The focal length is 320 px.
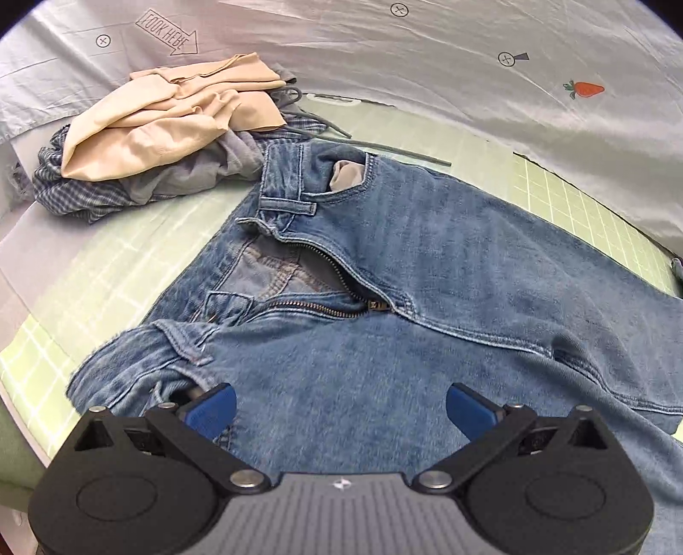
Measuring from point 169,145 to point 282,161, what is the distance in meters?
0.126

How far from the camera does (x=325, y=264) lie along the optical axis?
26.0cm

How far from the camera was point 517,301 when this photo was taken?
0.778 ft

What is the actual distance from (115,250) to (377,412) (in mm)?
296

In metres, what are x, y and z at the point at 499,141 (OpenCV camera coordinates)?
(0.278, -0.294, 0.454)

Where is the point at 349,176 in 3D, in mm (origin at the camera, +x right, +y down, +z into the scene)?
(7, -122, 278)

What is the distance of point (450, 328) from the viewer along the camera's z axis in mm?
219

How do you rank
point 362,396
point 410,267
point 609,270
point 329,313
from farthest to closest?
point 609,270 → point 410,267 → point 329,313 → point 362,396

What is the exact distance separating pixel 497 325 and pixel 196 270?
0.243 metres

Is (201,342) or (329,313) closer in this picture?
(201,342)

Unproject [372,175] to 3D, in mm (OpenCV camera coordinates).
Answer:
(30, -130, 292)

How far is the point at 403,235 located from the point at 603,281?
264 mm

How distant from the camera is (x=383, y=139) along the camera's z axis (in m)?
0.407

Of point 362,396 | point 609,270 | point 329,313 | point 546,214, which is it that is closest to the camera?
point 362,396

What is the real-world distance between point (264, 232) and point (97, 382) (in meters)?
0.172

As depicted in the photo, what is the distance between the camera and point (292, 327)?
0.684 feet

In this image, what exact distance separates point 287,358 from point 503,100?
0.540m

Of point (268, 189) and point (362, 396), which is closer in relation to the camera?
point (362, 396)

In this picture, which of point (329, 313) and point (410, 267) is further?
point (410, 267)

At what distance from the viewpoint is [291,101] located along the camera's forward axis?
0.409 metres

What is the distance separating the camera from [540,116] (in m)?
0.388

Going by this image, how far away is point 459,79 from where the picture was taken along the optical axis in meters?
0.411

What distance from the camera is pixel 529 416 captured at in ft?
0.262
